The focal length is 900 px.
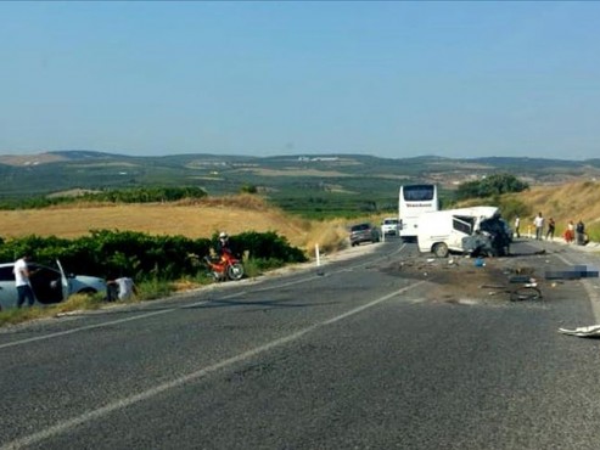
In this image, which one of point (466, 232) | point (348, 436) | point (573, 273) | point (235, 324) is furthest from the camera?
point (466, 232)

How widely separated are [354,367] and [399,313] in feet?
20.0

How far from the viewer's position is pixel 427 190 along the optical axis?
2261 inches

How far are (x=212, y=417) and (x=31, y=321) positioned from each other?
10757mm

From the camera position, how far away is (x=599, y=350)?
11.3 meters

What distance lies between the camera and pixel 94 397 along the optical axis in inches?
353

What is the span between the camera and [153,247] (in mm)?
30703

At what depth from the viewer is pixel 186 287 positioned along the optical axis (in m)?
27.7

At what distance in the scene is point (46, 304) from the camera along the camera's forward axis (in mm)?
21753

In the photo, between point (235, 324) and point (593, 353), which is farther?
point (235, 324)

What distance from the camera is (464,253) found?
125ft

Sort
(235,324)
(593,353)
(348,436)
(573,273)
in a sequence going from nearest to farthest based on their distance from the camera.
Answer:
(348,436)
(593,353)
(235,324)
(573,273)

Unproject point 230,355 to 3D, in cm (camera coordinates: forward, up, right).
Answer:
(1145, -165, -87)

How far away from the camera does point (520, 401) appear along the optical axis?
27.0ft

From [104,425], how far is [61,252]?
65.0 feet

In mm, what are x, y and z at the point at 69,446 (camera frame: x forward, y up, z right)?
(6901, -1677, -1735)

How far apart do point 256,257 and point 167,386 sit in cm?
3027

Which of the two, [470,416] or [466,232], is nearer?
[470,416]

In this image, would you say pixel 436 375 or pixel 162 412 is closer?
pixel 162 412

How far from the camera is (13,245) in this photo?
29.0 m

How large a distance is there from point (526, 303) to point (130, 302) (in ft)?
32.0

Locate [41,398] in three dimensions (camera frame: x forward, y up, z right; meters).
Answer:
(9.02, -1.71, -2.54)

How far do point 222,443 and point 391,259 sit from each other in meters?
32.6
